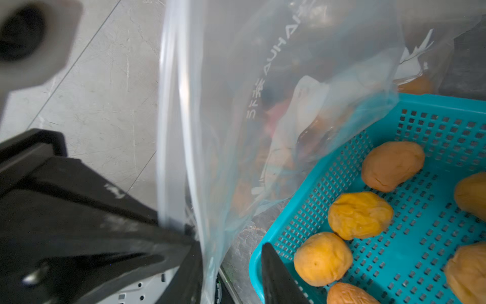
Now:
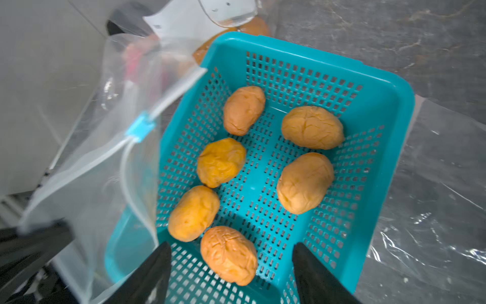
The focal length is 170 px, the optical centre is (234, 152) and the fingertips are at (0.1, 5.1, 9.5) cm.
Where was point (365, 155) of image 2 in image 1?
out of view
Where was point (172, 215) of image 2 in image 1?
[300, 251]
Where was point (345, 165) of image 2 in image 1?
out of view
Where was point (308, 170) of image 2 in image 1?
out of view
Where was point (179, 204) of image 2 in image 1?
[307, 244]
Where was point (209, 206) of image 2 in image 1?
[342, 258]
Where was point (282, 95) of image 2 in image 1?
[456, 155]
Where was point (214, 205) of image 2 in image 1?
[347, 259]
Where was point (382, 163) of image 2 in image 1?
out of view
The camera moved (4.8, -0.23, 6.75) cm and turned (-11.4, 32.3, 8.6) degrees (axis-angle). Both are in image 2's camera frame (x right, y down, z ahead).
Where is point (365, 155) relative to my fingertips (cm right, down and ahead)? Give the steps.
Same point in image 1: out of view, so can't triangulate
Estimated depth ≈ 20.9 cm
Right of the camera = (x − centre x) × depth / focal length = (365 − 234) × 20.9 / 170 = 16.1 cm
Down from the camera = (y − centre y) × depth / focal length = (155 − 152) × 20.9 / 170 = 0.4 cm
From the fingertips = (right, down, depth) − fingertips = (16.1, 0.4, 20.9) − (0.1, 5.1, 9.5) = (16.0, -4.7, 11.4) cm
Would closing now pinch that exact spot? no
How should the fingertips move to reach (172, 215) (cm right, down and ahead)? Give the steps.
Same point in image 1: (300, 251)
Lens distortion: small
With the camera's turn undone = (300, 251) rotated by (11.4, -32.3, -8.6) degrees = (209, 202)
Disparity in x = 209 − 172 = 37 px
Pixels from centre = 209 − 234 = -25 px
Depth = (focal length × move right − pixels from centre × move ahead) / disparity = (170 × 4.8 − (-25) × 6.75) / 37 = (816 − (-168.75)) / 37 = 984.75 / 37 = 26.6 cm
Right of the camera ≈ -9.6 cm
Down from the camera ≈ 9.1 cm
From the fingertips = (right, down, depth) − fingertips = (-9.6, 9.1, 26.6) − (0.1, 5.1, 9.5) = (-9.7, 4.0, 17.1) cm
Would closing now pinch that exact spot? no
